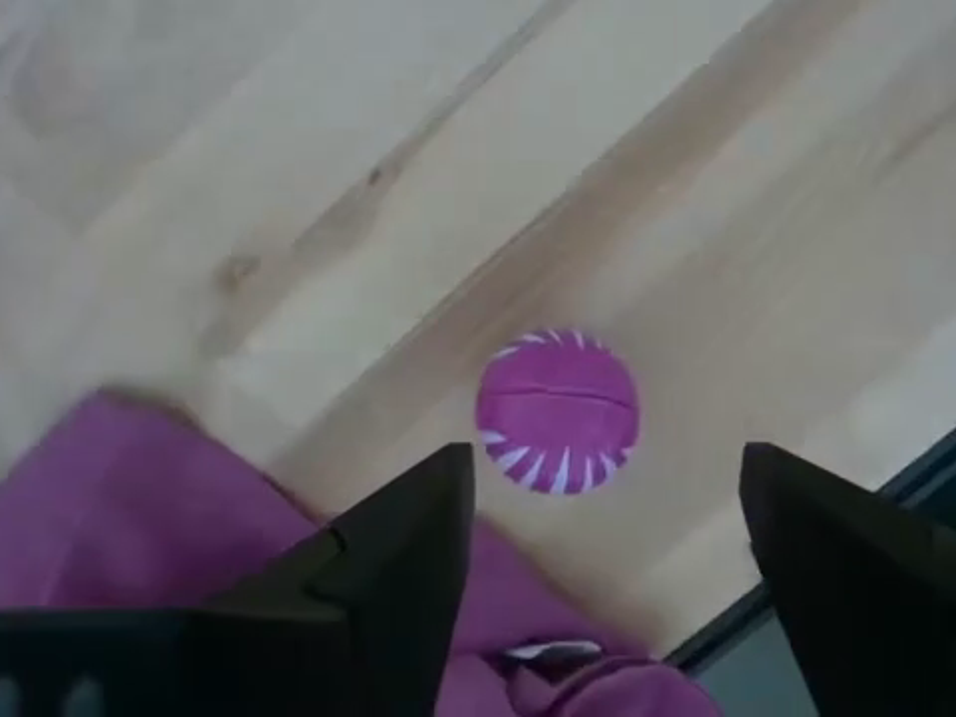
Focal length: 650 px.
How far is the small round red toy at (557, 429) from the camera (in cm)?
21.3
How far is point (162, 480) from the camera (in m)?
0.217
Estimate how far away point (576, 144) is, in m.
0.216
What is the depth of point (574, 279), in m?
0.231
